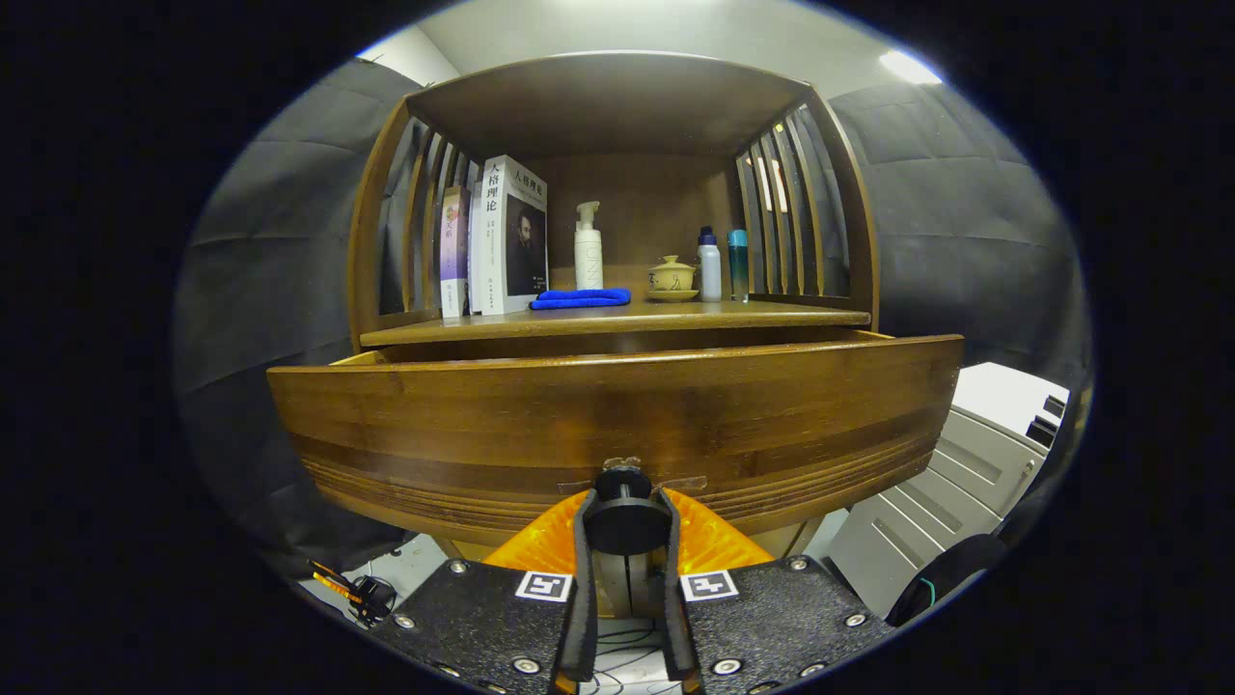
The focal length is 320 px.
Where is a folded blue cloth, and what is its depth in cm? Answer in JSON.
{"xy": [580, 298], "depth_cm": 44.2}
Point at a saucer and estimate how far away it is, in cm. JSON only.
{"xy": [673, 296], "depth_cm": 46.8}
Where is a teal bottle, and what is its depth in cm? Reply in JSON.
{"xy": [738, 265], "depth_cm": 49.6}
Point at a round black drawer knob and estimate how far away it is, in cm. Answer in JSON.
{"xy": [625, 515], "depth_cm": 10.7}
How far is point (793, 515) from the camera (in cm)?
15.4
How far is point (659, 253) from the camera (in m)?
0.573
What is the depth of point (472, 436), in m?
0.137
